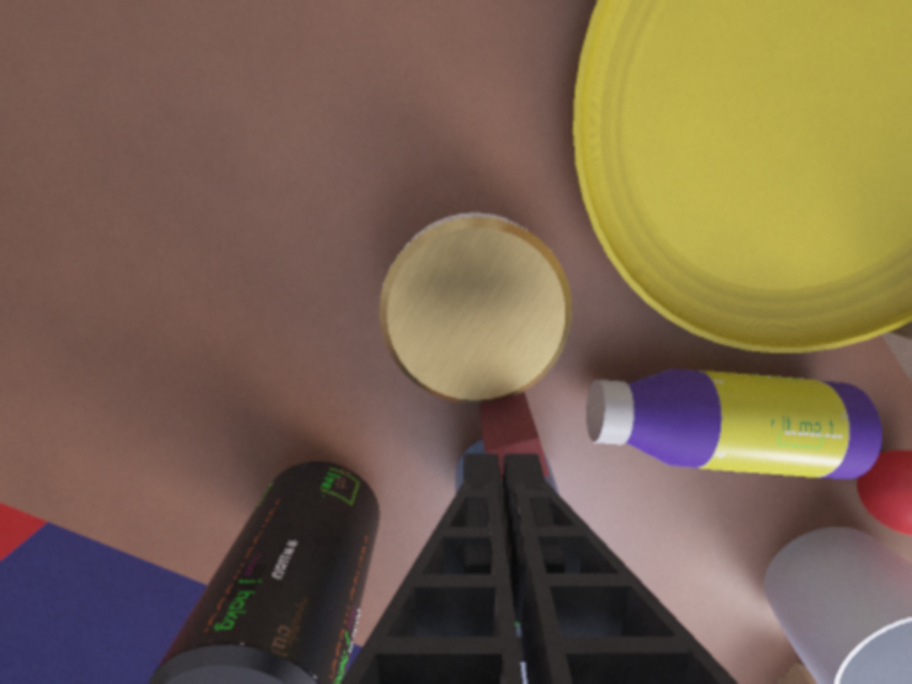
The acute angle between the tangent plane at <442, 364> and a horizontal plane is 0°.
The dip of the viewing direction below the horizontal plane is 72°.
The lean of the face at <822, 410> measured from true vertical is 46°.
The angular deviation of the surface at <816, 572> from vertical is 4°.
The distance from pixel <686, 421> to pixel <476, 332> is 4.0 inches.
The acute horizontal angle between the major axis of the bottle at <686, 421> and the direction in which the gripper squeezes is 5°.
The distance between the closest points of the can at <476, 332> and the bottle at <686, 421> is 1.0 inches.
